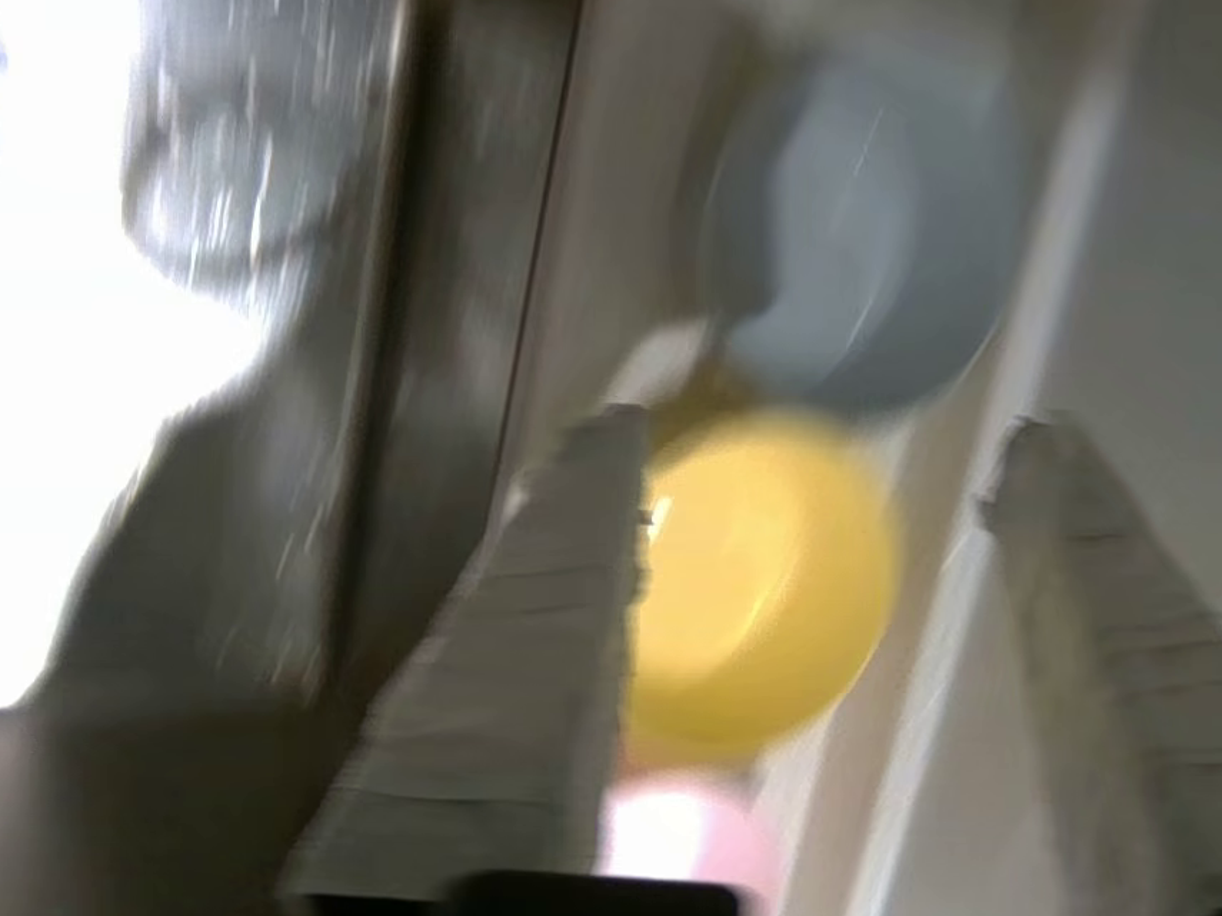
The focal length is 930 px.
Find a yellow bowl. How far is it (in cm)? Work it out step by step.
Position in the image: (761, 615)
Endpoints: (754, 754), (777, 413)
Apparent size = √((777 - 754)² + (754 - 413)²) = 342 px
Actual size ≈ 12.6 cm
Depth = focal length · actual size / apparent size = 930 · 12.6 / 342 = 34.3 cm
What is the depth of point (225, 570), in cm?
47.9
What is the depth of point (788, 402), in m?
0.35
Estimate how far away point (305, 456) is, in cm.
48.5
